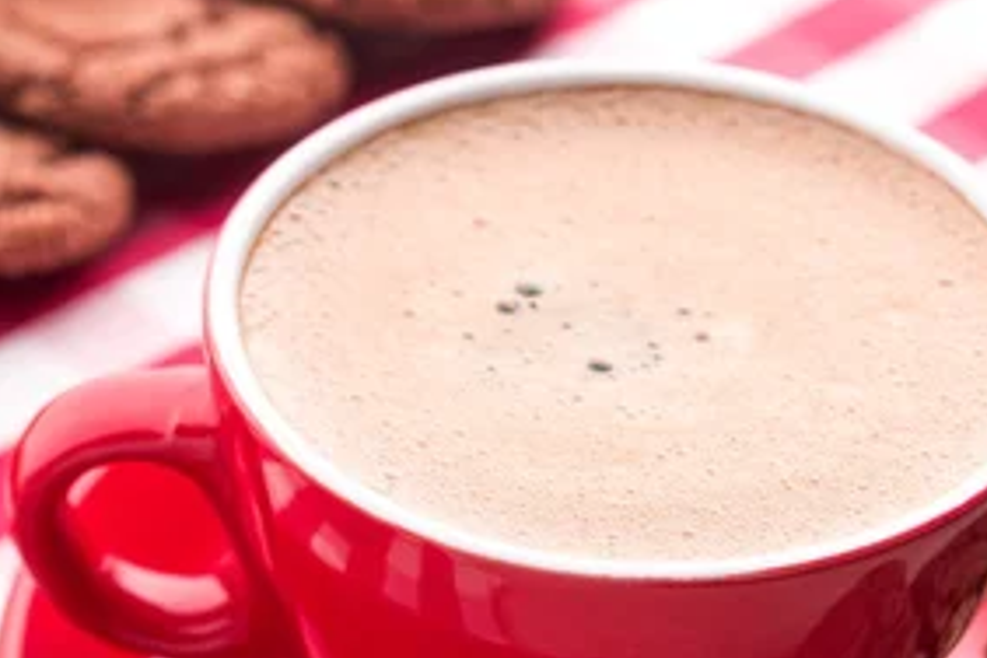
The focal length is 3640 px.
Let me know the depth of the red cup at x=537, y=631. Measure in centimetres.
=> 39.0 cm
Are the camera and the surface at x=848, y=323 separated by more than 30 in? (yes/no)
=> no
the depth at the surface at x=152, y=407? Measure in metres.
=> 0.420 m
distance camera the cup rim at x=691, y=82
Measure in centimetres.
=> 44.1 cm
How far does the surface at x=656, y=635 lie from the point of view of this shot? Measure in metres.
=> 0.387 m
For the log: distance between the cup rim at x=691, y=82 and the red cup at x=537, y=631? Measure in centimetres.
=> 8.7 cm
